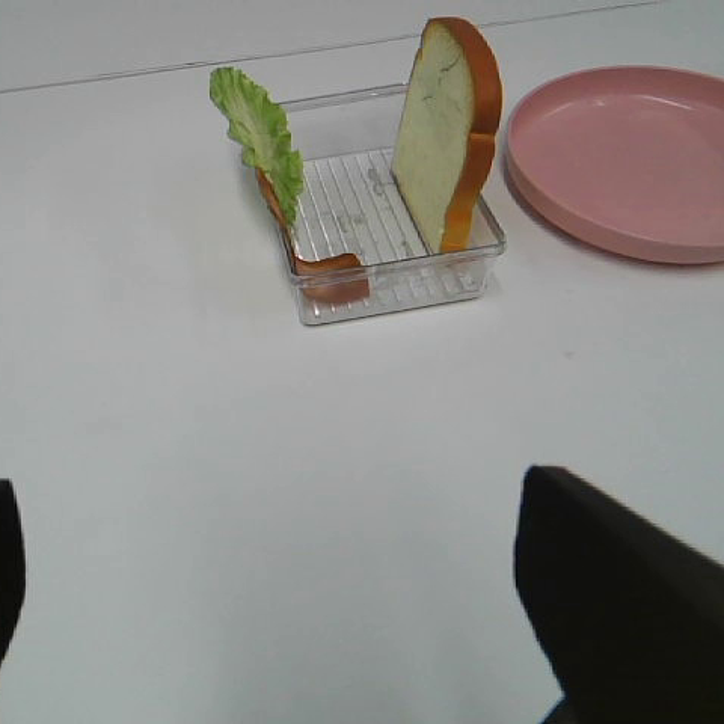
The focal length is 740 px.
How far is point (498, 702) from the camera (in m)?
0.33
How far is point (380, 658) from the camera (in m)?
0.34
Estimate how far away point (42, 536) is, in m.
0.39
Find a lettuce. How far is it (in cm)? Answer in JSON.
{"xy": [258, 121], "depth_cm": 51.0}
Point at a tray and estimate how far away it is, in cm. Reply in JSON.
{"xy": [352, 211], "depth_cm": 54.9}
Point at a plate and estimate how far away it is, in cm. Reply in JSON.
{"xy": [631, 154], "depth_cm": 56.5}
